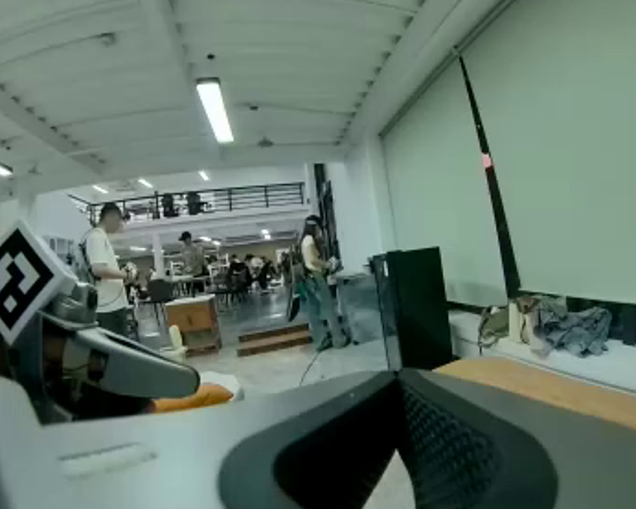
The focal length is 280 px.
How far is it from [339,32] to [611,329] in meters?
2.768

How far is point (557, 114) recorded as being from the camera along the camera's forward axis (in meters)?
0.966

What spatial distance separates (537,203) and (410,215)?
161.6cm

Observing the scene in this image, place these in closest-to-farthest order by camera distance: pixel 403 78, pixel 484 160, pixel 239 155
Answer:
pixel 484 160
pixel 403 78
pixel 239 155

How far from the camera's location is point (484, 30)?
4.222ft

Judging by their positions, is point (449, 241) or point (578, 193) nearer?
point (578, 193)

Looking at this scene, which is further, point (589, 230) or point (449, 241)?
point (449, 241)

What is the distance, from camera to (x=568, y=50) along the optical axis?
77.5cm

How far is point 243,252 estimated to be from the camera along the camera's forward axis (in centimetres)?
494.0

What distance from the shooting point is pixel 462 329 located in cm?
191.0

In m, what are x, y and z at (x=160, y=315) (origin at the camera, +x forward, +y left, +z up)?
(4.759, 2.753, -1.055)

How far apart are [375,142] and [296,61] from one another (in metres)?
1.451

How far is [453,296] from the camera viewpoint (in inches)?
89.78

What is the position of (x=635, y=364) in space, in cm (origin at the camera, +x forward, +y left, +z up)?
(64.1, -127.8, -52.7)

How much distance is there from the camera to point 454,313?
2290 mm

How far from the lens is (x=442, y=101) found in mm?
1938

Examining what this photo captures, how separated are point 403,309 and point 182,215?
436.1cm
